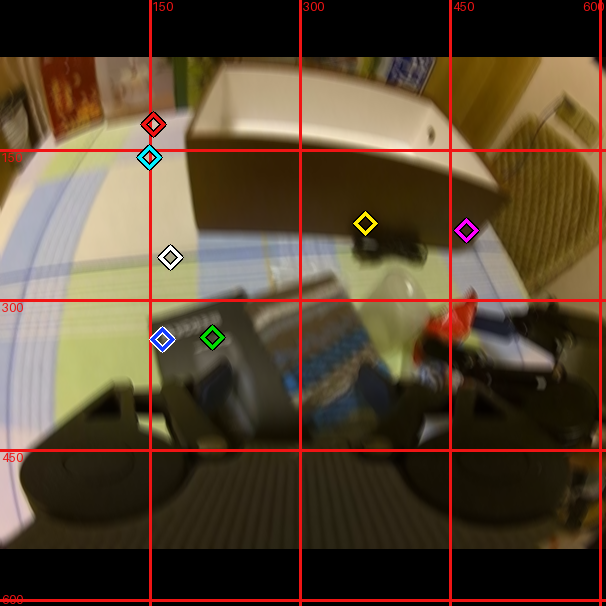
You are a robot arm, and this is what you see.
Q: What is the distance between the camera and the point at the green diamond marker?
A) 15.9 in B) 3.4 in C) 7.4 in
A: C) 7.4 in
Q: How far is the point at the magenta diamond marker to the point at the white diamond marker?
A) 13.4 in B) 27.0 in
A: A) 13.4 in
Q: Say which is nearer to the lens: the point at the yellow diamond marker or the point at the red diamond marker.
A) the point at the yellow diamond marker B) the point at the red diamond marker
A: A) the point at the yellow diamond marker
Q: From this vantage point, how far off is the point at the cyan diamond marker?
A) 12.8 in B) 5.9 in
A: A) 12.8 in
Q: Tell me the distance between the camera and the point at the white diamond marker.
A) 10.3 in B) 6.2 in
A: A) 10.3 in
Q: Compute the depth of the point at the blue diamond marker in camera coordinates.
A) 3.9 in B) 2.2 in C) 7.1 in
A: C) 7.1 in
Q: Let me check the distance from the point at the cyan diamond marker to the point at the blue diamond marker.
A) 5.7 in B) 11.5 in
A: B) 11.5 in
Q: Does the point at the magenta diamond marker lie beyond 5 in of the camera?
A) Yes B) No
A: A) Yes
